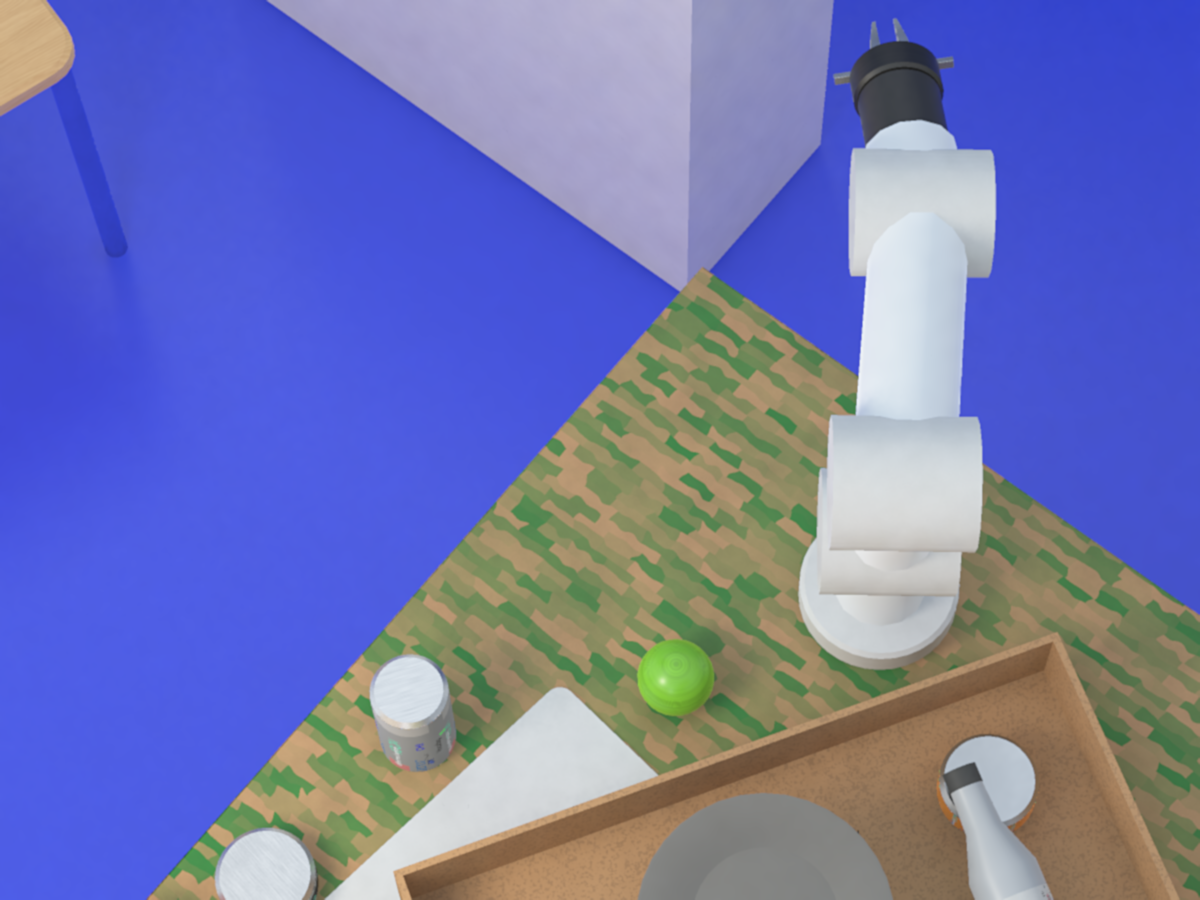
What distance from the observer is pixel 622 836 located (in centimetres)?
282.4

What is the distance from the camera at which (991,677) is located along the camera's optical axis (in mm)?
2841

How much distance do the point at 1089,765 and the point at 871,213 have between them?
1.708 feet

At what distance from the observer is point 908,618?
2868 millimetres

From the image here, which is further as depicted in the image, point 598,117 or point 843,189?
point 843,189

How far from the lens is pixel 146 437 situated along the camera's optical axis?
3.91 metres

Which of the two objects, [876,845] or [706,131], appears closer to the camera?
[876,845]

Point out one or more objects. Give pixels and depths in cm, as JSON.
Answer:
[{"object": "can", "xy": [413, 713], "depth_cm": 274.8}]

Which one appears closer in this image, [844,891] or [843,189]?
[844,891]

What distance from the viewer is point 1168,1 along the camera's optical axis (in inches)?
162.62

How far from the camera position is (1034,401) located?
153.96 inches

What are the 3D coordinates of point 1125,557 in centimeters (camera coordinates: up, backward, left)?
(-12.5, -382.8, -61.0)

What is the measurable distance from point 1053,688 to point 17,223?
1676 mm

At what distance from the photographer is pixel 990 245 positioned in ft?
8.92

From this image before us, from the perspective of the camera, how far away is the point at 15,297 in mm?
3989

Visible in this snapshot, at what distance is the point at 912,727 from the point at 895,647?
71mm

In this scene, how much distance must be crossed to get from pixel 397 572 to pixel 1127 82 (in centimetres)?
110.0

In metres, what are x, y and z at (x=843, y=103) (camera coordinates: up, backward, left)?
(0.429, -4.079, -0.301)
